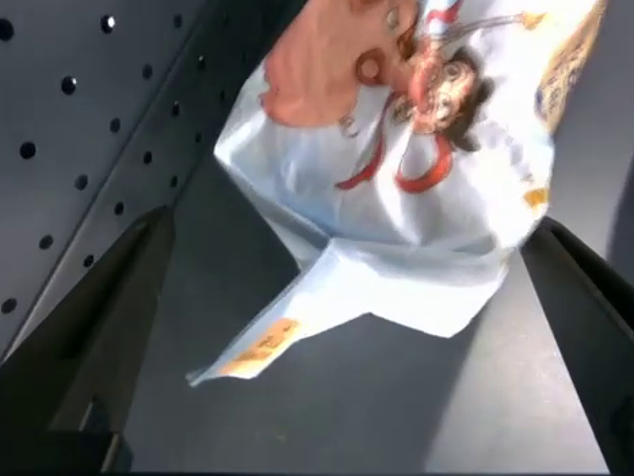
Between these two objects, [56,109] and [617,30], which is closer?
[56,109]

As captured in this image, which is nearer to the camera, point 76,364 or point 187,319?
point 76,364

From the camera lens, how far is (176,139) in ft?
0.645

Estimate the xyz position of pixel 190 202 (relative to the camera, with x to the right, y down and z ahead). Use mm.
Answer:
(-61, -17, 214)

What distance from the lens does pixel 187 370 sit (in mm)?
192

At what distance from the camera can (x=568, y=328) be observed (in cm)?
9.7

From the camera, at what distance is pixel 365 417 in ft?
0.581

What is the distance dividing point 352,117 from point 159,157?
11.7 centimetres

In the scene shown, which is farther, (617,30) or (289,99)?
(617,30)

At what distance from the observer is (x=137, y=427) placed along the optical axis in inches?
7.41

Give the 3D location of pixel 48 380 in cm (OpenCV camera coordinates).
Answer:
(-4.4, 2.3, 7.2)

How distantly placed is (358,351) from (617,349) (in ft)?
0.372

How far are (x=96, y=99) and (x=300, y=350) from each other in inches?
4.79

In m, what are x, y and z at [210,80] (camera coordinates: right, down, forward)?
(-0.049, -0.071, 0.203)

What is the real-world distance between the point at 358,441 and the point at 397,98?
13.4 cm

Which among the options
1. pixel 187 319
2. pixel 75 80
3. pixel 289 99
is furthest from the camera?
pixel 187 319

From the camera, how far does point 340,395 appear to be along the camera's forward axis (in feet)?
0.593

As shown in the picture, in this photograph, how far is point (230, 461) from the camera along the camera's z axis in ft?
0.587

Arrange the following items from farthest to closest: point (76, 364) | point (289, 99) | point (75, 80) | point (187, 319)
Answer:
1. point (187, 319)
2. point (75, 80)
3. point (289, 99)
4. point (76, 364)

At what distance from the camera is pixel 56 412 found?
0.067 m

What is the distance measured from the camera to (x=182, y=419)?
0.612ft

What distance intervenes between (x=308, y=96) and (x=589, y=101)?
0.161 m
